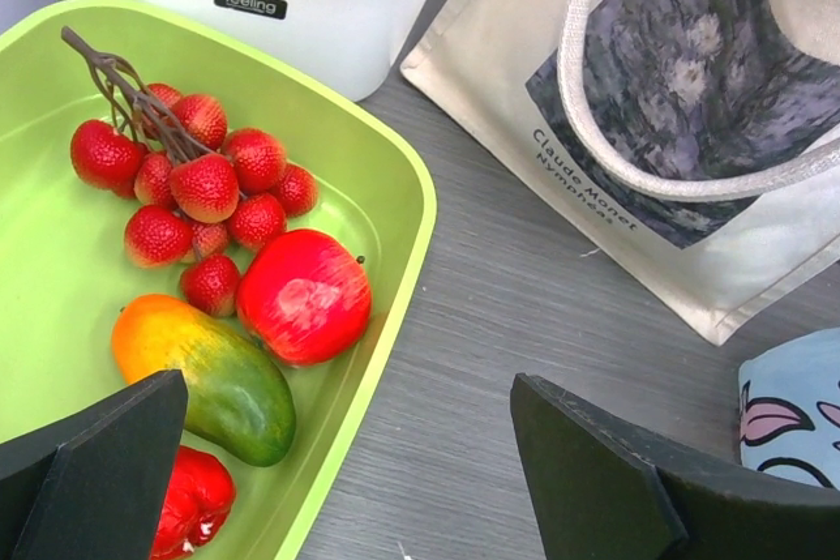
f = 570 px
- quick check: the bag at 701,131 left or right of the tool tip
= right
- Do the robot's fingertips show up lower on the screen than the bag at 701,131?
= yes
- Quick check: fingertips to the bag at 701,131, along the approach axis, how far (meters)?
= 0.195
